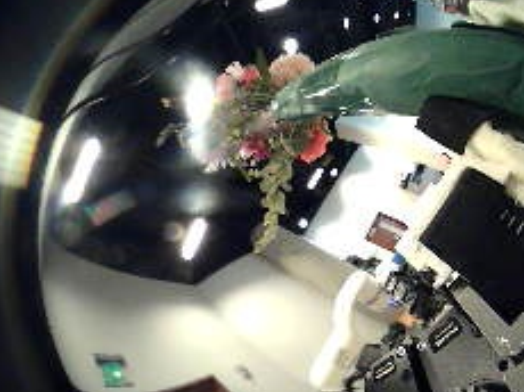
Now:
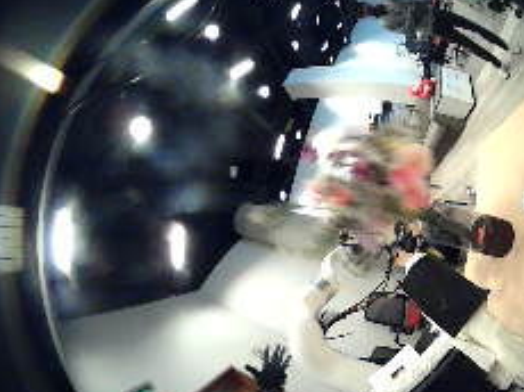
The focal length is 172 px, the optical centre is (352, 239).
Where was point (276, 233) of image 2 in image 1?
[289, 258]
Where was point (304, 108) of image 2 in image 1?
[345, 149]
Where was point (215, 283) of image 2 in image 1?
[214, 285]
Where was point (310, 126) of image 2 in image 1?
[346, 167]
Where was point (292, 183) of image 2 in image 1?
[315, 214]
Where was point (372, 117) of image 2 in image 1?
[404, 175]
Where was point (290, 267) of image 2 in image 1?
[290, 294]
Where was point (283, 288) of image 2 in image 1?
[281, 314]
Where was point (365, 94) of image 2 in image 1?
[401, 151]
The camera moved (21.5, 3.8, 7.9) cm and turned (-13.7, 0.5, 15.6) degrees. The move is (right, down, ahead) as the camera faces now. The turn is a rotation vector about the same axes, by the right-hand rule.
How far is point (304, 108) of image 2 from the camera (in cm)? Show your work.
Match in image 1: (345, 149)
Lens distortion: too large to triangulate
Depth ~ 424.2 cm
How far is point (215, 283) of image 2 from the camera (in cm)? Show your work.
Match in image 1: (214, 285)
Lens distortion: too large to triangulate
Depth ~ 214.9 cm
